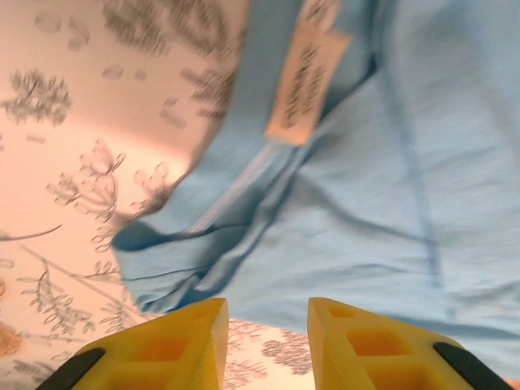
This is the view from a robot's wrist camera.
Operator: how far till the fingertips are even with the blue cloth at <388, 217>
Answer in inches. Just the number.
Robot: 2.3
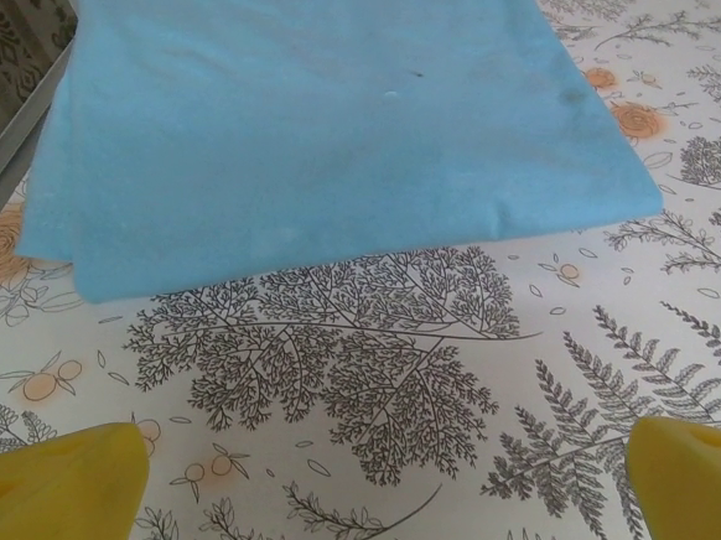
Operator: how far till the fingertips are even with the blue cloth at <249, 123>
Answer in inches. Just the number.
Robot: 5.6
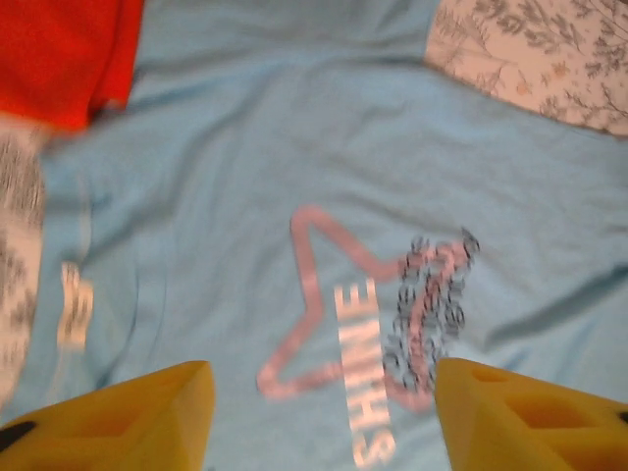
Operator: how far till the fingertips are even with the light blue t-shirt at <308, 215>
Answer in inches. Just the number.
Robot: 6.9
